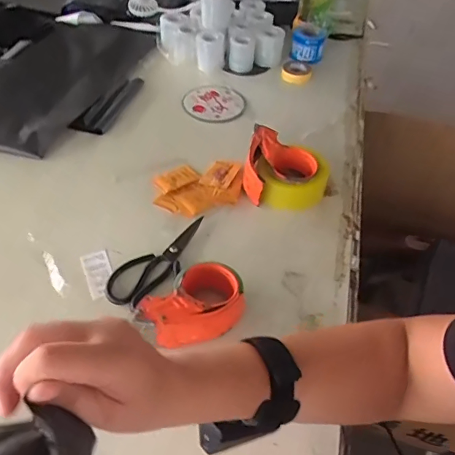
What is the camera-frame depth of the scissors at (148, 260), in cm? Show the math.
Opposite edges: (106, 298), (203, 217)
Physical size across the view: about 19.8 cm
Apparent size = sqrt((203 - 106)^2 + (298 - 217)^2) = 126 px
Focal length: about 470 px
Distance = focal length * physical size / apparent size = 470 * 19.8 / 126 = 73.9 cm
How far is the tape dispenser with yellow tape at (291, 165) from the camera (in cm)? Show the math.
Opposite edges: (243, 167), (329, 167)
Physical size across the view: about 15.2 cm
Apparent size = 329 - 243 = 86 px
Distance = focal length * physical size / apparent size = 470 * 15.2 / 86 = 83.1 cm
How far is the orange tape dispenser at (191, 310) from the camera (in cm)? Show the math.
Opposite edges: (156, 340), (242, 283)
Physical size across the view: about 14.5 cm
Apparent size = sqrt((242 - 156)^2 + (340 - 283)^2) = 103 px
Distance = focal length * physical size / apparent size = 470 * 14.5 / 103 = 66.2 cm
